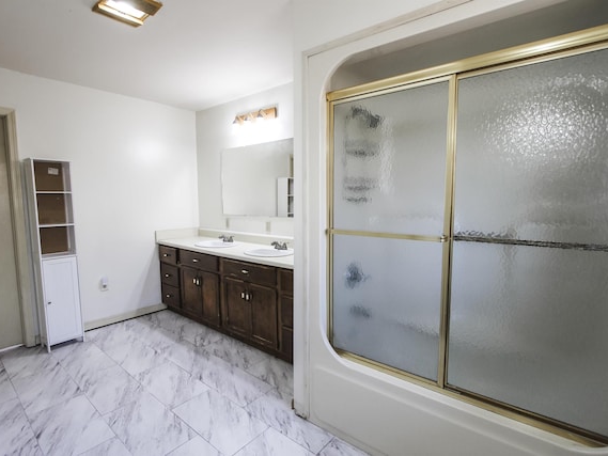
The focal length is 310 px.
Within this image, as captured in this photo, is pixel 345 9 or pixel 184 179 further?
pixel 184 179

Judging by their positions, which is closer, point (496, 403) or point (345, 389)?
point (496, 403)

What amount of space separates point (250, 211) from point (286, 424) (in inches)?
88.4

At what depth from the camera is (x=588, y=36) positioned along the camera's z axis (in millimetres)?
1064

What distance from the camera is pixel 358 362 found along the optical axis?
177 centimetres

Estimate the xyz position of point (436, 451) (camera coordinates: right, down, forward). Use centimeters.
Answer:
(63, 106, 145)

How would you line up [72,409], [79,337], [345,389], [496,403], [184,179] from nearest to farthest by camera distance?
[496,403] < [345,389] < [72,409] < [79,337] < [184,179]

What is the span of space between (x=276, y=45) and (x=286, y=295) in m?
1.94

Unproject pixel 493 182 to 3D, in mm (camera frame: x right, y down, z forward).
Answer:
(820, -199, 1309)

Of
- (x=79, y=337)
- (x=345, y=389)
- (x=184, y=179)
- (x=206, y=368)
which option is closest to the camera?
(x=345, y=389)

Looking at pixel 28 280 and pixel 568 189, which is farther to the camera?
pixel 28 280

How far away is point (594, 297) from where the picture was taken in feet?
3.70

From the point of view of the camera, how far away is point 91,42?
2.30 meters

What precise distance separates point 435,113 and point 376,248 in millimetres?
724

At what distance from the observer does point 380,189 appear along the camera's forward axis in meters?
1.63

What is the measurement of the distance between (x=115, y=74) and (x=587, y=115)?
11.3ft

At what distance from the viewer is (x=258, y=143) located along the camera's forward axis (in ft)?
11.3

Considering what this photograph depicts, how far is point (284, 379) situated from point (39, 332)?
250cm

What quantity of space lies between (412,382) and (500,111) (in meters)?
1.34

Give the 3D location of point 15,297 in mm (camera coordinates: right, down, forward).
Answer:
(-2720, 655, 2983)

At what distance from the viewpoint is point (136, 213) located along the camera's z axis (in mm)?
3663

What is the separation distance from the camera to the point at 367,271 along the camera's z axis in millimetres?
1718

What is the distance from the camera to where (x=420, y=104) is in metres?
1.47
